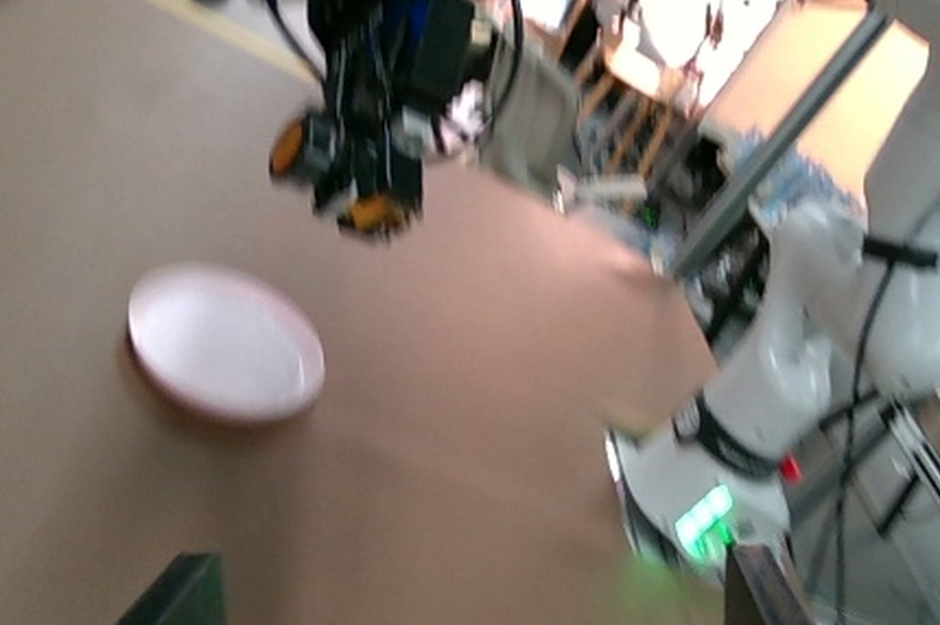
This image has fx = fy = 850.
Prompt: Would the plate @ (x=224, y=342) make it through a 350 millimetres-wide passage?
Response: Yes

